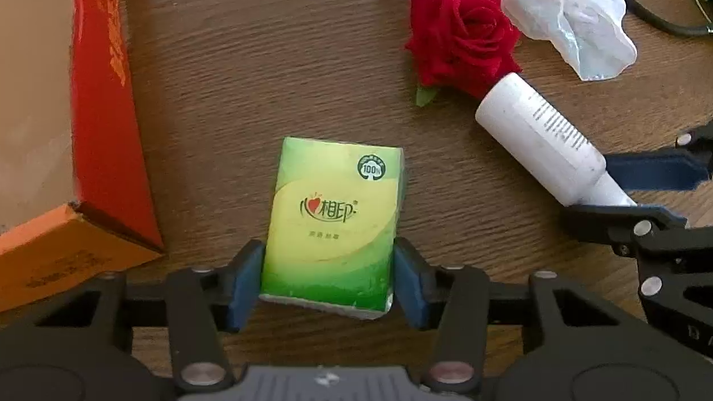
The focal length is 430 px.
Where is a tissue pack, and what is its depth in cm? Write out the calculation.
Position in the image: (335, 224)
Edges: (324, 310), (341, 142)
Span in the image = √((341 - 324)² + (310 - 142)²) = 169 px
Actual span ≈ 6.3 cm
Distance from the camera = focal length × actual span / span in the image = 430 × 6.3 / 169 = 16.0 cm
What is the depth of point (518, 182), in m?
0.177
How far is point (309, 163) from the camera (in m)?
0.161
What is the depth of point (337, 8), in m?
0.227
